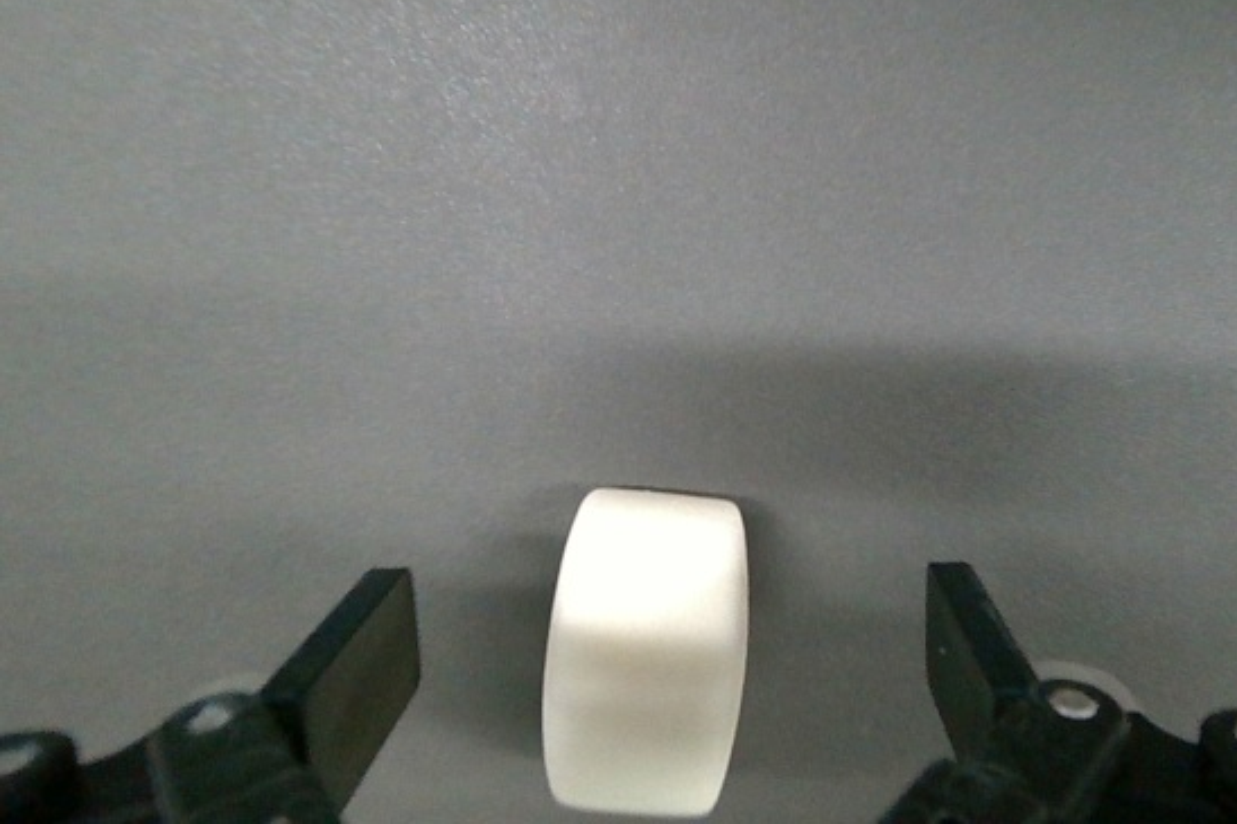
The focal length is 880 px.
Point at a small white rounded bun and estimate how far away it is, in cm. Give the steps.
Position in the image: (648, 676)
Opposite edges: (548, 643), (745, 664)
Size in pixels = √((745 − 548)² + (664 − 643)²) = 198 px
Real size ≈ 3.8 cm
Distance from the camera = focal length × real size / size in pixels = 880 × 3.8 / 198 = 16.9 cm
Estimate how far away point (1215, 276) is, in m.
0.19
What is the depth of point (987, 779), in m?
0.09
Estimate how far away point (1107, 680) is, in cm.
19.6
